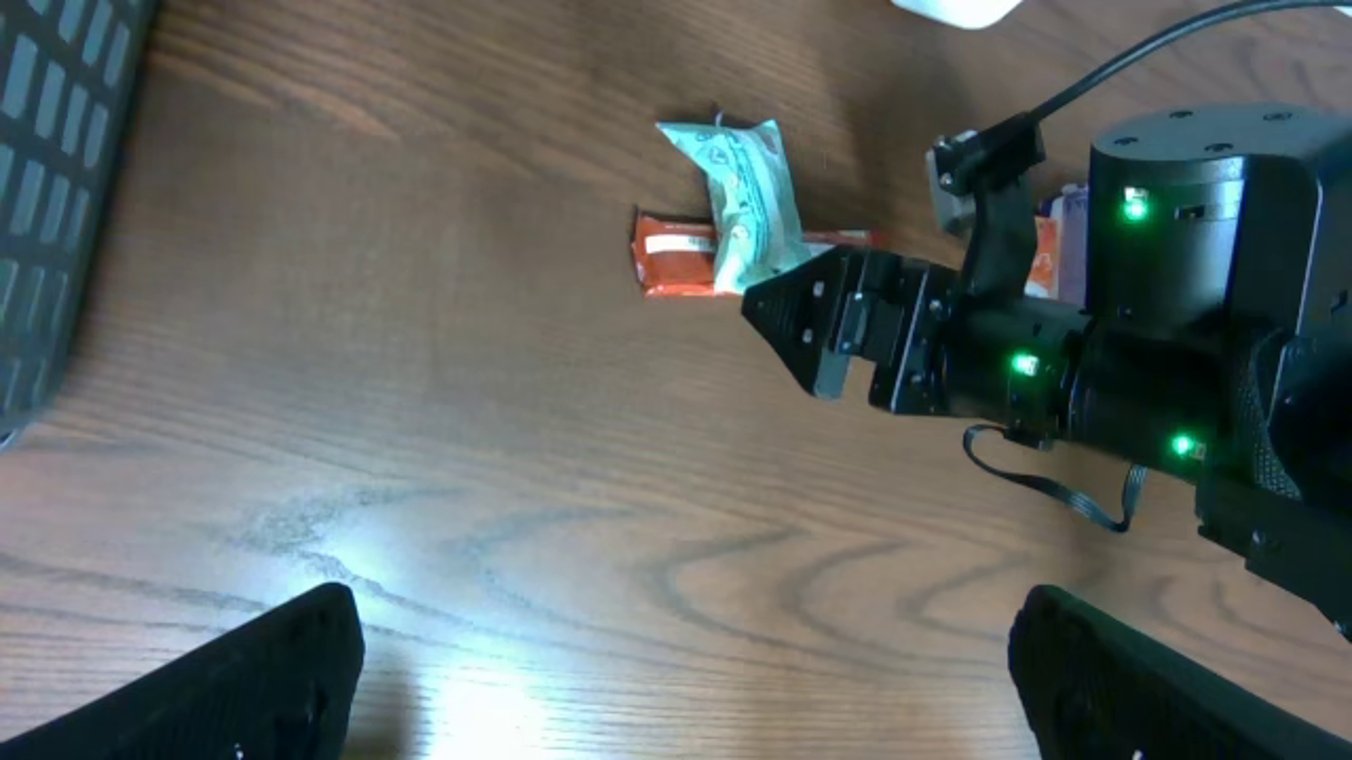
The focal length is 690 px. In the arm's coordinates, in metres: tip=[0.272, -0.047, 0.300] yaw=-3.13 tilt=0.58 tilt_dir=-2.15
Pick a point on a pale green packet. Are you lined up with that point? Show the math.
Pale green packet: at (740, 157)
Spot straight below the gripper: (490, 447)
Gap right in the picture ~ 0.130 m
Gap up in the picture ~ 0.164 m
Picture right, in the arm's axes = (cos(yaw), sin(yaw)) = (cos(-3.13), sin(-3.13)) = (-1.000, -0.012)
Picture up, in the arm's axes = (-sin(yaw), cos(yaw)) = (0.012, -1.000)
Move = gap right * picture right + gap up * picture up = 0.130 * (-1.000, -0.012) + 0.164 * (0.012, -1.000) = (-0.128, -0.166) m
New position = tip + move = (0.272, -0.047) + (-0.128, -0.166) = (0.144, -0.213) m
Distance to move = sqrt((-0.128)**2 + (-0.166)**2) = 0.210 m
Lined up (within 0.02 m)? 0.210 >= 0.02, so no
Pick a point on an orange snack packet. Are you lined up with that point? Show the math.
Orange snack packet: at (672, 243)
Spot straight below the gripper: (490, 447)
Gap right in the picture ~ 0.100 m
Gap up in the picture ~ 0.119 m
Picture right, in the arm's axes = (cos(yaw), sin(yaw)) = (cos(-3.13), sin(-3.13)) = (-1.000, -0.012)
Picture up, in the arm's axes = (-sin(yaw), cos(yaw)) = (0.012, -1.000)
Move = gap right * picture right + gap up * picture up = 0.100 * (-1.000, -0.012) + 0.119 * (0.012, -1.000) = (-0.099, -0.120) m
New position = tip + move = (0.272, -0.047) + (-0.099, -0.120) = (0.173, -0.167) m
Distance to move = sqrt((-0.099)**2 + (-0.120)**2) = 0.156 m
Lined up (within 0.02 m)? 0.156 >= 0.02, so no
